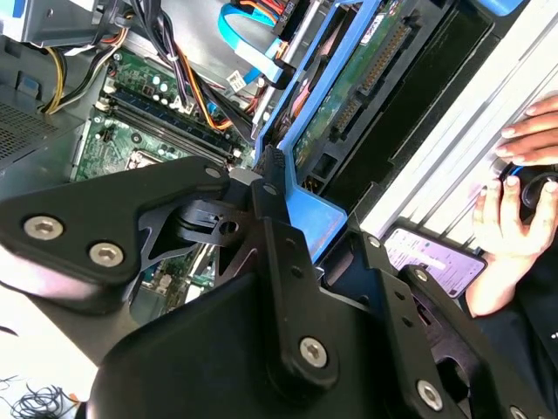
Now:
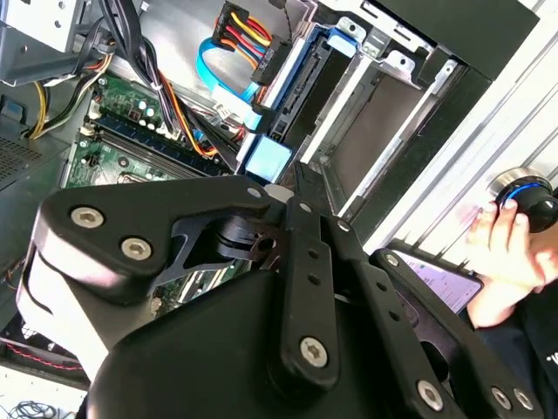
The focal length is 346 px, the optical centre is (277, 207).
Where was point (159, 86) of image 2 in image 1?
[175, 57]
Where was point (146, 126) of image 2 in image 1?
[160, 101]
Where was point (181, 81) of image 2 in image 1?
[194, 58]
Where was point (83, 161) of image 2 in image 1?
[97, 136]
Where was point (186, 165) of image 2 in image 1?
[198, 139]
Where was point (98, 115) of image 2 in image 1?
[114, 89]
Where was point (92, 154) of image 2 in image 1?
[107, 130]
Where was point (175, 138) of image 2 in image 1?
[188, 112]
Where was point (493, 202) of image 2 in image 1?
[497, 179]
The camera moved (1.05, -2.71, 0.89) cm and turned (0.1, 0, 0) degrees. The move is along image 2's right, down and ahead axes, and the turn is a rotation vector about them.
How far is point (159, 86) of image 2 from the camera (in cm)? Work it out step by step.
Match in image 1: (175, 57)
Lens distortion: small
Corrected for the turn = (175, 57) rotated by (-0.1, 0, 0) degrees = (175, 58)
Shift in y = 58 − 86 = -28 px
Pixels from centre = 58 − 207 = -149 px
Depth = (focal length × move down − pixels from centre × move ahead) / shift = (346 × (-2.71) − (-149) × 0.89) / (-28) = (-937.66 − (-132.61)) / (-28) = -805.05 / (-28) = 28.8 cm
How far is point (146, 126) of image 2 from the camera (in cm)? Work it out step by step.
Match in image 1: (160, 101)
Lens distortion: small
Corrected for the turn = (160, 101) rotated by (-0.1, 0, 0) degrees = (160, 102)
Shift in y = 102 − 126 = -24 px
Pixels from centre = 102 − 207 = -105 px
Depth = (focal length × move down − pixels from centre × move ahead) / shift = (346 × (-2.71) − (-105) × 0.89) / (-24) = (-937.66 − (-93.45)) / (-24) = -844.21 / (-24) = 35.2 cm
